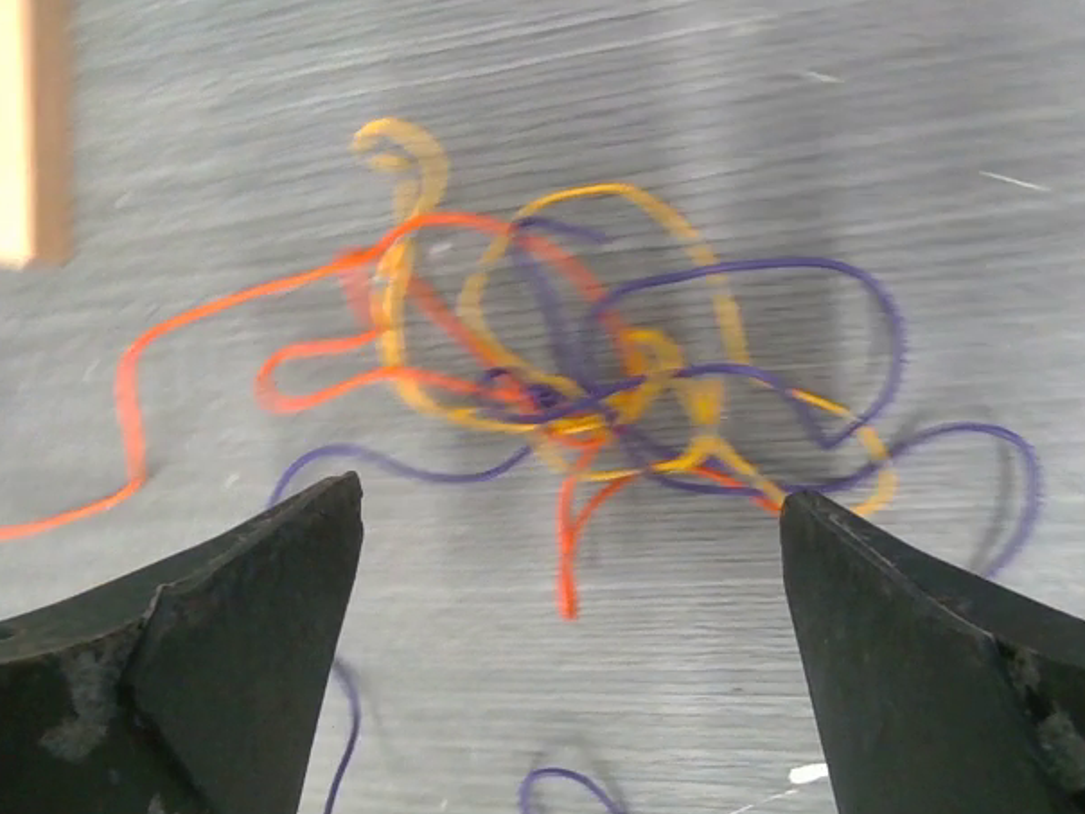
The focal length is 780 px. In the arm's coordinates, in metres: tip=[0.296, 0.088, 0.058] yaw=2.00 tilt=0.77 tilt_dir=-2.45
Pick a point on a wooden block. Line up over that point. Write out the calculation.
Wooden block: at (8, 69)
Spot straight below the gripper: (612, 453)
Error right in the image: about -0.155 m
Error up in the image: about 0.095 m
Image right, in the arm's axes = (cos(yaw), sin(yaw)) = (cos(2.00), sin(2.00)) = (-0.416, 0.909)
Image up, in the arm's axes = (-sin(yaw), cos(yaw)) = (-0.909, -0.416)
Move = error right * image right + error up * image up = -0.155 * (-0.416, 0.909) + 0.095 * (-0.909, -0.416) = (-0.022, -0.180) m
Target = tip + move = (0.296, 0.088) + (-0.022, -0.180) = (0.274, -0.092) m
Length of the move = sqrt((-0.022)^2 + (-0.180)^2) = 0.181 m
Lined up before the move (within 0.02 m)? 0.181 >= 0.02, so no
